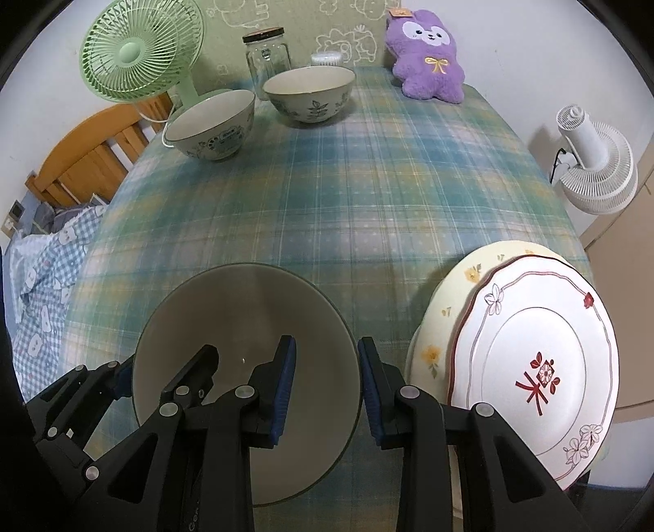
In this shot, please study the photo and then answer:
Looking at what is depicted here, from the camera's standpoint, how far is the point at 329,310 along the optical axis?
0.375ft

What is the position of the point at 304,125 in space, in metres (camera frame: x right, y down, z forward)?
(-0.030, -0.222, 0.311)

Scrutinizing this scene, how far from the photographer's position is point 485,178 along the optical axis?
0.787 ft

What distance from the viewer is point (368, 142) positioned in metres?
0.278

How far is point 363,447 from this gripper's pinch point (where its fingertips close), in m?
0.085

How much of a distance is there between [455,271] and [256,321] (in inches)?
5.08

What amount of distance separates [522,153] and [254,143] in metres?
0.406

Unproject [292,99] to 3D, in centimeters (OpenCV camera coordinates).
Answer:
(-3.9, -21.3, 23.9)

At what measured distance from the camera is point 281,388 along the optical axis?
0.268ft

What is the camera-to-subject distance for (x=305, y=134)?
0.977 feet

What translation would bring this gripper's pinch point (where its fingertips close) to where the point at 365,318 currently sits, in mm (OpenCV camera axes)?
(29, -8, 58)

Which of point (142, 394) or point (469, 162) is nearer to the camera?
point (142, 394)

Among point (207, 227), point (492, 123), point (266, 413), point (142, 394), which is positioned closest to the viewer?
point (266, 413)

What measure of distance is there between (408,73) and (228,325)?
0.459m

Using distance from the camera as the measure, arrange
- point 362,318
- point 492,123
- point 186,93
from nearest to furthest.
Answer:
point 362,318 < point 492,123 < point 186,93

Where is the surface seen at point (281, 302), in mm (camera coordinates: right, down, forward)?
(-23, 11, 131)

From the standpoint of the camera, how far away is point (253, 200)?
0.251 meters

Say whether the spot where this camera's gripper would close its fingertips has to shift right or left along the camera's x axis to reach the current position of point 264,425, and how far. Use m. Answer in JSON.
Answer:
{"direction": "left", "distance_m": 0.020}

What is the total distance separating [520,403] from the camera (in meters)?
0.120

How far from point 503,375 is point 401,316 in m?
0.091

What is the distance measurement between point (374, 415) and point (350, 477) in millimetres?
112

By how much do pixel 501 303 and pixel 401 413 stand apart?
0.115m

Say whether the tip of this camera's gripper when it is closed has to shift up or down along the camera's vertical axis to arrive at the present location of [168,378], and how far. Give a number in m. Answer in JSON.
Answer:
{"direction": "down", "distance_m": 0.021}

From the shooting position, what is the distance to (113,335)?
19.9 cm

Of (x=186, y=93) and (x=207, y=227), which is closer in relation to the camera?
(x=207, y=227)

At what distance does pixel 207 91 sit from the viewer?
432 mm

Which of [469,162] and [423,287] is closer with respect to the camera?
[423,287]
